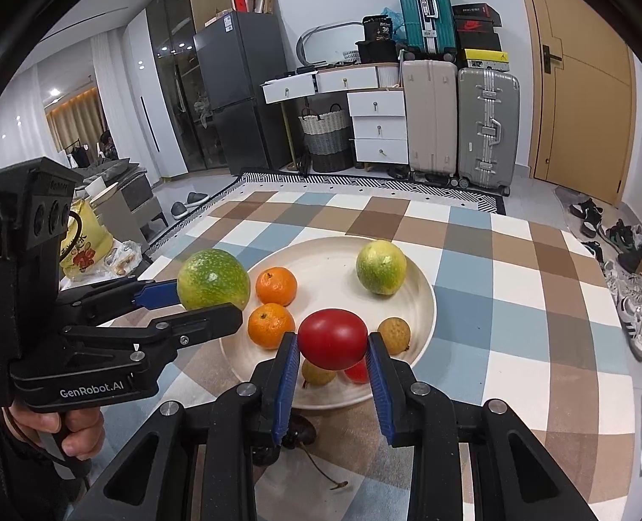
d_depth(pixel (293, 423), pixel (136, 364)) = 7.9 centimeters
pixel (528, 179) vs pixel (454, 360) closest = pixel (454, 360)
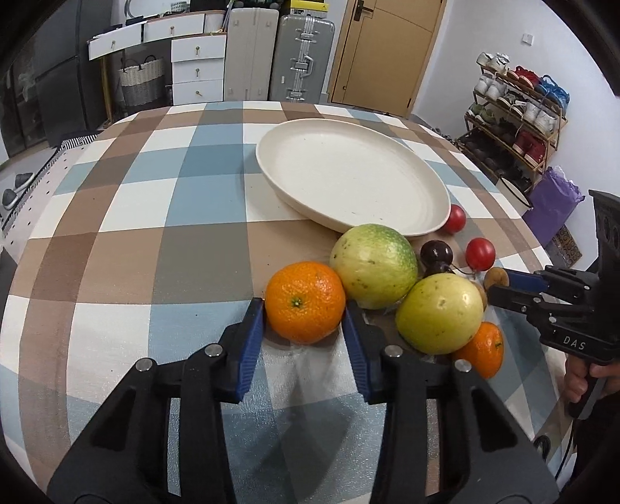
d_depth(pixel (288, 297), pixel (187, 373)) = 5.5 centimeters
pixel (173, 117) vs pixel (404, 199) closest = pixel (404, 199)
